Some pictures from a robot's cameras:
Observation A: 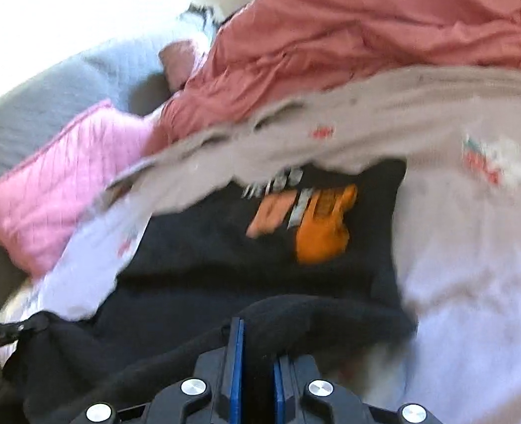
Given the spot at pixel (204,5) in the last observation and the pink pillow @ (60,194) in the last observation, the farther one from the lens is the spot at pixel (204,5) in the last observation.
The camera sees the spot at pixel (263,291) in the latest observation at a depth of 28 centimetres.
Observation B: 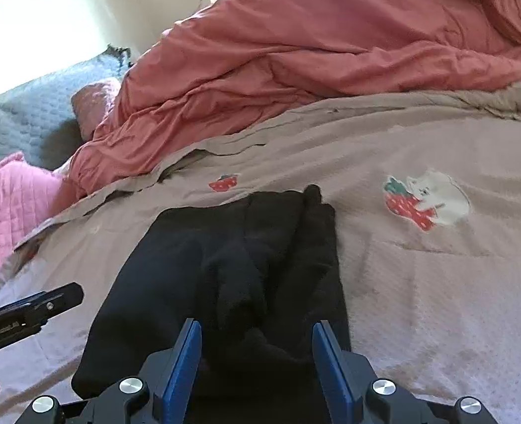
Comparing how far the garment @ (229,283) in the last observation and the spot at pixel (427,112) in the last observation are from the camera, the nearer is the garment @ (229,283) in the last observation.
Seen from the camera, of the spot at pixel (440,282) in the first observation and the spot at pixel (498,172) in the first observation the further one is the spot at pixel (498,172) in the first observation.
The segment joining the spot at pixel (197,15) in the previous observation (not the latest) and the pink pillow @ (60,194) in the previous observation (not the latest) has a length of 162 centimetres.
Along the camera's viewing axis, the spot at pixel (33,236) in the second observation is 63 centimetres out.
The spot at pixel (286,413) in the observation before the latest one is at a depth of 6 centimetres.
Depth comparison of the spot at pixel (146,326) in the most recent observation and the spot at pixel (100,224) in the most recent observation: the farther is the spot at pixel (100,224) in the most recent observation.
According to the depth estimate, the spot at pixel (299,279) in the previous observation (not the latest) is 26 centimetres from the camera.
